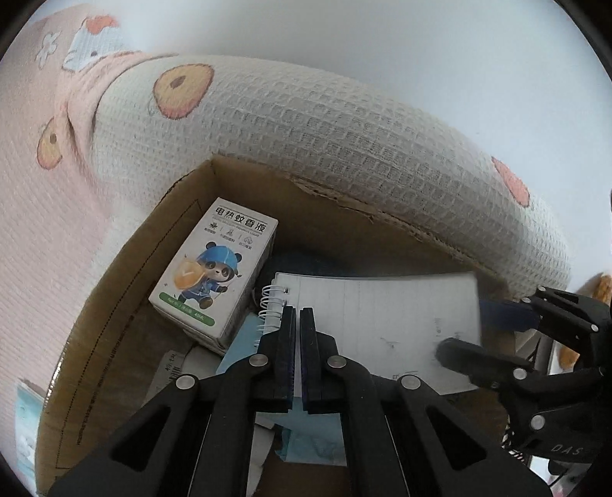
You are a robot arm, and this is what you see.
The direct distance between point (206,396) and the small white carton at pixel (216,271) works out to 9 cm.
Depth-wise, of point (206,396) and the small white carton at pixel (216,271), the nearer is point (206,396).
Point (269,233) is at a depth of 17 cm.
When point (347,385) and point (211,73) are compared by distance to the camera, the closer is point (347,385).
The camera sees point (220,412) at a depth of 5 cm.
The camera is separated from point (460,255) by 17 cm.
